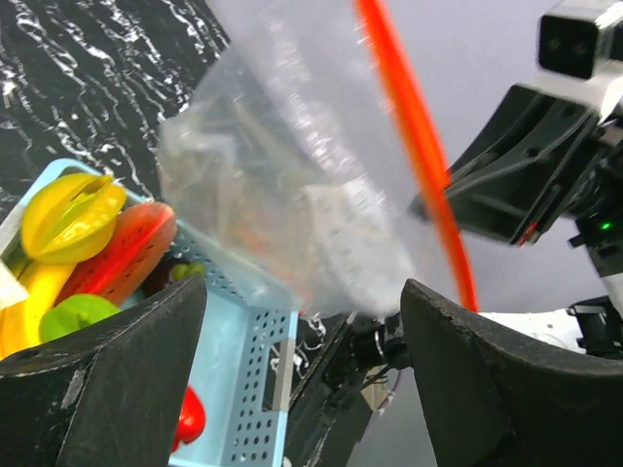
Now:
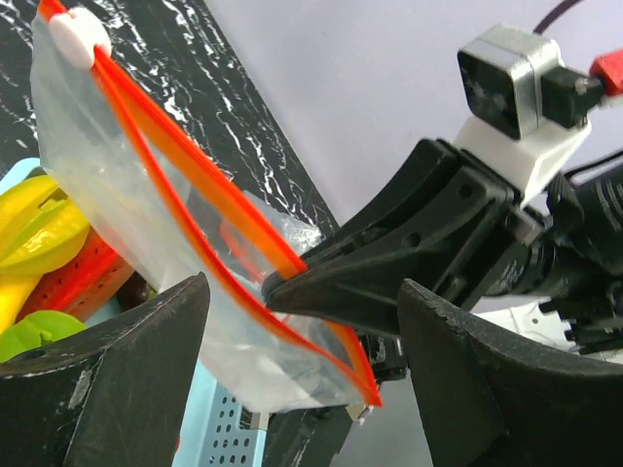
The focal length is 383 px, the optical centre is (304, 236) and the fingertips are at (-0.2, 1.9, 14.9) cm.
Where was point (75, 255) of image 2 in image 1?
[105, 245]
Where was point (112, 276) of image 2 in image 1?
[138, 266]
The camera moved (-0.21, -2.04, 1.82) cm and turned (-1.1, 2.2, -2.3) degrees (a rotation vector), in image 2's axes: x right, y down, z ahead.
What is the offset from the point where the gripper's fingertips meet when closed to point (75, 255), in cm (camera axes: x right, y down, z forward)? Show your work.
In image 1: (105, 245)
Lens distortion: small
With the camera's turn undone = (105, 245) rotated by (1.1, -2.2, 2.3) degrees = (86, 229)
Shift in y = 229 - 255 = -26 px
Pixels from centre = 229 - 236 = -7 px
Depth = (focal length * move down - pixels from centre * move ahead) / shift = (383 * (-2.04) - (-7) * 1.82) / (-26) = (-781.32 - (-12.74)) / (-26) = -768.58 / (-26) = 29.6 cm
Right of the camera ≈ -18.0 cm
Down from the camera ≈ 1.5 cm
From the fingertips = (right, down, depth) - fingertips = (-18.0, 1.5, 29.6) - (-0.2, 1.9, 14.9) = (-17.8, -0.4, 14.7) cm
If I closed now, would that point be between the fingertips? no
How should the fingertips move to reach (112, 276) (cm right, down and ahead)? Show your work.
In image 1: (138, 266)
Lens distortion: small
With the camera's turn undone = (138, 266) rotated by (1.1, -2.2, 2.3) degrees = (119, 252)
Shift in y = 252 - 276 = -24 px
Pixels from centre = 252 - 236 = 16 px
Depth = (focal length * move down - pixels from centre * move ahead) / shift = (383 * (-2.04) - 16 * 1.82) / (-24) = (-781.32 - 29.12) / (-24) = -810.44 / (-24) = 33.8 cm
Right of the camera ≈ -17.1 cm
Down from the camera ≈ 3.6 cm
From the fingertips = (right, down, depth) - fingertips = (-17.1, 3.6, 33.8) - (-0.2, 1.9, 14.9) = (-16.9, 1.7, 18.9) cm
If I closed now, would that point be between the fingertips? no
